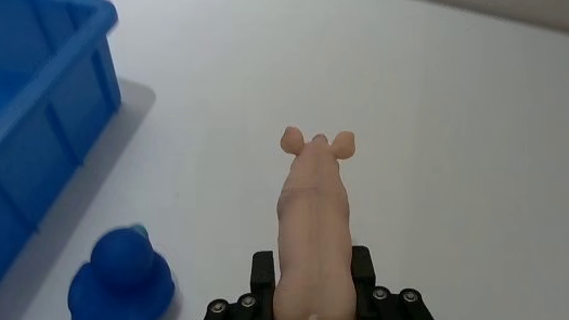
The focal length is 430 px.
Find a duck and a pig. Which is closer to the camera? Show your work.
Duck: pixel (121, 288), depth ≈ 18.7 cm
Pig: pixel (311, 233), depth ≈ 15.8 cm
Depths: 15.8 < 18.7
Closer: pig
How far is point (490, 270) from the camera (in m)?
0.253
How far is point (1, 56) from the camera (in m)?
0.291
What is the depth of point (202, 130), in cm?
29.4
